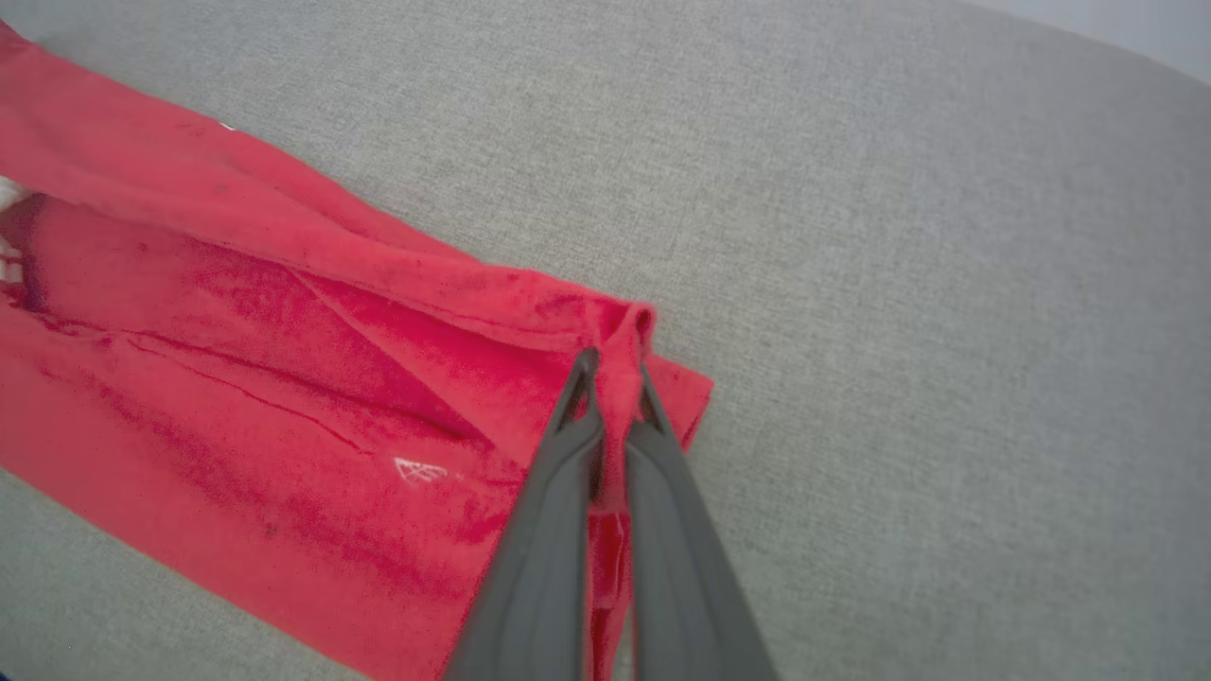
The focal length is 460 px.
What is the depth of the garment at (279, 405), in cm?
17.0
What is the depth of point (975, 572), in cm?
15.0
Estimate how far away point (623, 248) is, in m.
0.19
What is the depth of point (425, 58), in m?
0.23
